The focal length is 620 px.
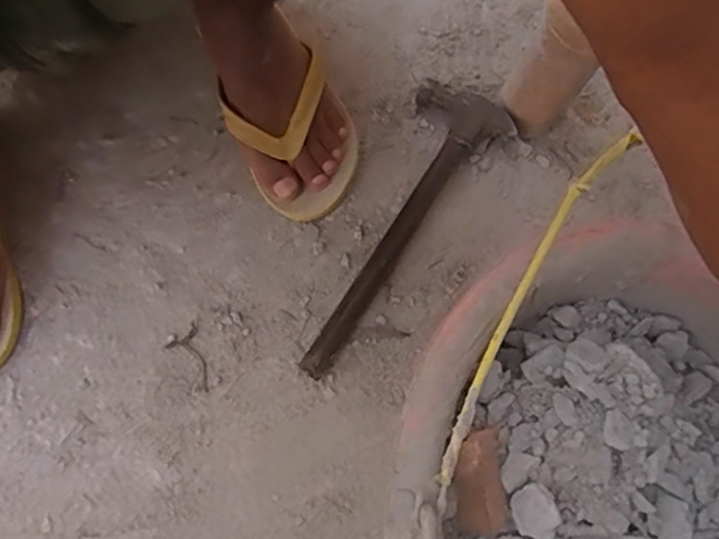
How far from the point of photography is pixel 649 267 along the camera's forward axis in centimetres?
36.6

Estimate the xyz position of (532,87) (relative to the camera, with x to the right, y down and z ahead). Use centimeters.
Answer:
(14.5, -15.2, 50.7)

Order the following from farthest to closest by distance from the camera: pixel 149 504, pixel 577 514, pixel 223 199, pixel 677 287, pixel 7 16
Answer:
pixel 223 199, pixel 149 504, pixel 7 16, pixel 677 287, pixel 577 514

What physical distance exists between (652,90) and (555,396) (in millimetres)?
197

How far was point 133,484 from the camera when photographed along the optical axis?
517mm

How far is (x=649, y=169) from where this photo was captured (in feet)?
1.861

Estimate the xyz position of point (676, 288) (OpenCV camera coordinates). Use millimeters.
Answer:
(199, 12, 377)

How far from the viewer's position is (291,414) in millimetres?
525

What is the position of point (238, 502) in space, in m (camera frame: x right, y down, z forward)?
(-0.095, 0.186, 0.511)

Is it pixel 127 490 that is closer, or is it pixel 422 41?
pixel 127 490

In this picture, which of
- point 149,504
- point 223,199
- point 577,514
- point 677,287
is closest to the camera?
point 577,514

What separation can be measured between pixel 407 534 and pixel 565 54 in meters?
0.347

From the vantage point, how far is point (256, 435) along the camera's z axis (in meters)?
0.522

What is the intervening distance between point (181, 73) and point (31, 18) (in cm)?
17.6

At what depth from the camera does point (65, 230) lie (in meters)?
0.567

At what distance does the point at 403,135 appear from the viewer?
0.578 m

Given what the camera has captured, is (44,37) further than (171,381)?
No

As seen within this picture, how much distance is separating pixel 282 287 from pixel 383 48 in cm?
25.4

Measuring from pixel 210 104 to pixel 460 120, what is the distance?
235 mm

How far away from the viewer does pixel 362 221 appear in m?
0.562

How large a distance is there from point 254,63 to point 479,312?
0.325 m

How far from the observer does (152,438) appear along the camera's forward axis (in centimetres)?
52.4

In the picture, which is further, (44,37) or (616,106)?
(616,106)
